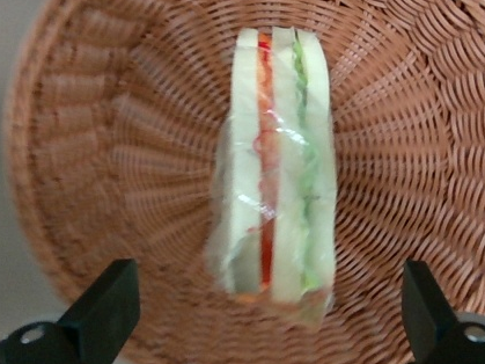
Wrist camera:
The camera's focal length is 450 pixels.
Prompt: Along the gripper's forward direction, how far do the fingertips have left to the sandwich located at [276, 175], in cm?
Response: about 3.4 centimeters

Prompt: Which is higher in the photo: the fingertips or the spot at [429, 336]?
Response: the fingertips

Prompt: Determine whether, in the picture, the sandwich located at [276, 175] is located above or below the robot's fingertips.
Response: above

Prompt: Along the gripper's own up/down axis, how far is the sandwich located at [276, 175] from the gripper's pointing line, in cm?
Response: 2.5 centimeters up

